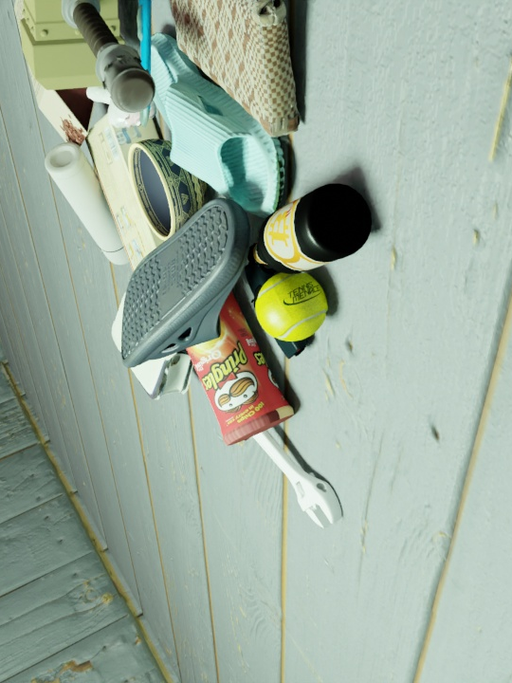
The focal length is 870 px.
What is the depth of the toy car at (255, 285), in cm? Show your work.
Edge pixels: (250, 262), (301, 352)
True size across the view ≈ 10.6 cm
Apparent size = sqrt((301 - 250)^2 + (352 - 262)^2) = 103 px
Distance from the camera = focal length * true size / apparent size = 870 * 10.6 / 103 = 89.5 cm
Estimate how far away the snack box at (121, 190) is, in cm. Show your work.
Edge pixels: (110, 111), (154, 249)
True size across the view ≈ 18.4 cm
Apparent size = sqrt((154 - 110)^2 + (249 - 111)^2) = 145 px
Distance from the camera = focal length * true size / apparent size = 870 * 18.4 / 145 = 110.4 cm
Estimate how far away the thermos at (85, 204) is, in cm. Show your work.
Edge pixels: (54, 147), (128, 262)
True size across the view ≈ 19.2 cm
Apparent size = sqrt((128 - 54)^2 + (262 - 147)^2) = 137 px
Distance from the camera = focal length * true size / apparent size = 870 * 19.2 / 137 = 121.9 cm
